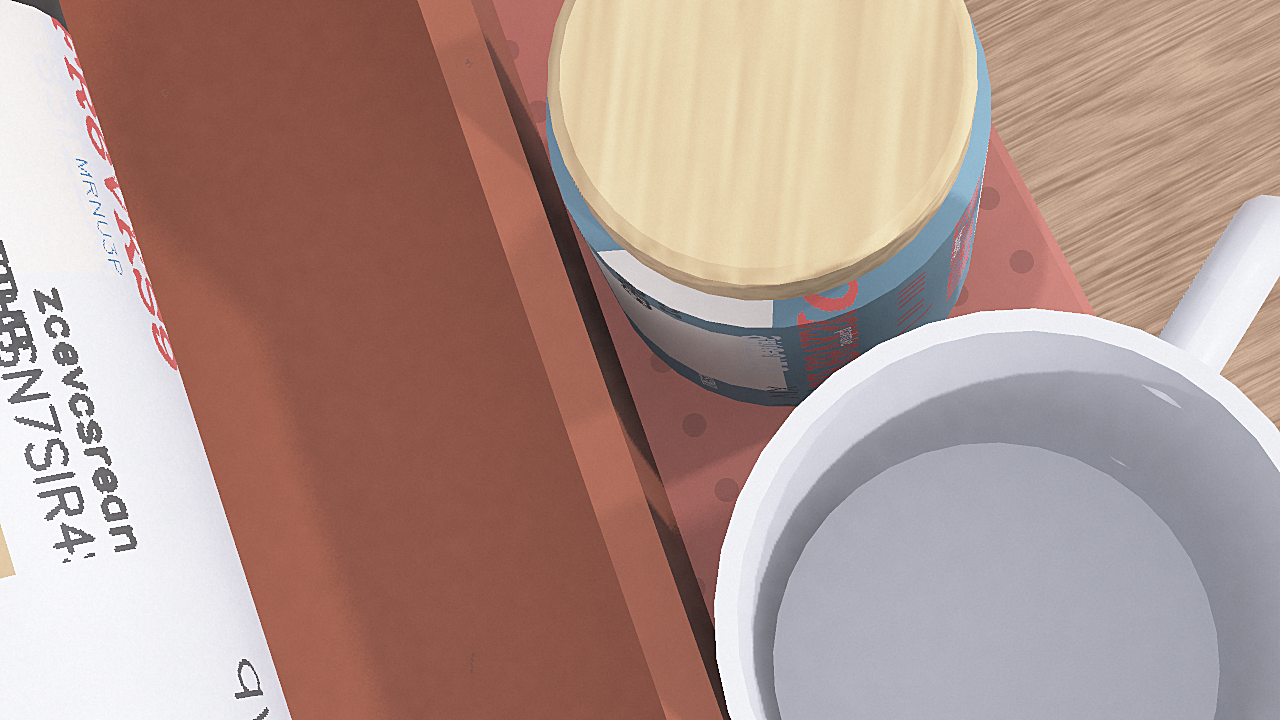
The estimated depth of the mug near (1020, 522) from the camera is 43.3 cm.
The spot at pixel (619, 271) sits 36.8 cm from the camera.
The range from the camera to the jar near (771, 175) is 34.9 cm.
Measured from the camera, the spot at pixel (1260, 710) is 36.9 cm away.
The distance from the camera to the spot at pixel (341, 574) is 44.4 cm.
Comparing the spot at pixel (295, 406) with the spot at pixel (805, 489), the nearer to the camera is the spot at pixel (805, 489).
